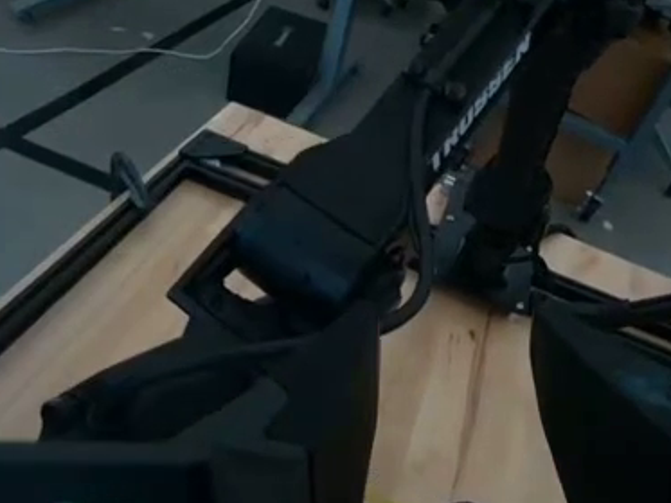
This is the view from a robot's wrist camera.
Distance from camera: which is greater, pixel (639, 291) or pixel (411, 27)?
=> Pixel (411, 27)
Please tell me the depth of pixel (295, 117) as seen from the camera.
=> 8.2 feet
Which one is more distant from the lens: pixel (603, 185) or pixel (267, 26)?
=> Pixel (267, 26)
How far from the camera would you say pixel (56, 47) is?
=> 8.4 feet
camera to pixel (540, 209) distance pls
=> 1.9 feet
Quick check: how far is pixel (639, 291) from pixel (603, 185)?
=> 6.1 feet
